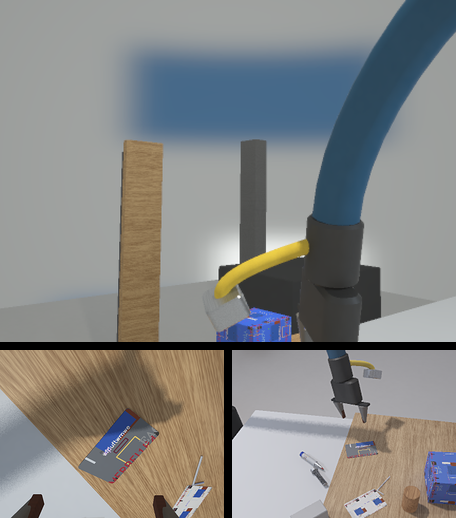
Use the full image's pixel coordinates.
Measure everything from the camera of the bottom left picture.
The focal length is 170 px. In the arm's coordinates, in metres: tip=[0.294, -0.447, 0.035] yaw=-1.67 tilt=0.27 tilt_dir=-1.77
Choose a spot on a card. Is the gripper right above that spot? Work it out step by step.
Card: at (119, 447)
Spot straight below the gripper: (84, 440)
Gap right in the image ≈ 0.038 m
Gap up in the image ≈ -0.014 m
Image right, in the arm's axes = (cos(yaw), sin(yaw)) = (cos(-1.67), sin(-1.67)) = (-0.099, -0.995)
Image up, in the arm's axes = (-sin(yaw), cos(yaw)) = (0.995, -0.099)
Move = gap right · image right + gap up · image up = 0.038 · (-0.099, -0.995) + (-0.014) · (0.995, -0.099) = (-0.018, -0.036) m
Target = tip + move = (0.294, -0.447) + (-0.018, -0.036) = (0.276, -0.483) m
Length of the move = √((-0.018)² + (-0.036)²) = 0.040 m
Lined up (within 0.02 m)? 0.040 ≥ 0.02, so no
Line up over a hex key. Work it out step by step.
Hex key: at (196, 473)
Spot straight below the gripper: (84, 440)
Gap right in the image ≈ 0.154 m
Gap up in the image ≈ -0.078 m
Image right, in the arm's axes = (cos(yaw), sin(yaw)) = (cos(-1.67), sin(-1.67)) = (-0.099, -0.995)
Image up, in the arm's axes = (-sin(yaw), cos(yaw)) = (0.995, -0.099)
Move = gap right · image right + gap up · image up = 0.154 · (-0.099, -0.995) + (-0.078) · (0.995, -0.099) = (-0.093, -0.146) m
Target = tip + move = (0.294, -0.447) + (-0.093, -0.146) = (0.201, -0.593) m
Length of the move = √((-0.093)² + (-0.146)²) = 0.173 m
Lined up to begin with (within 0.02 m)? 0.173 ≥ 0.02, so no
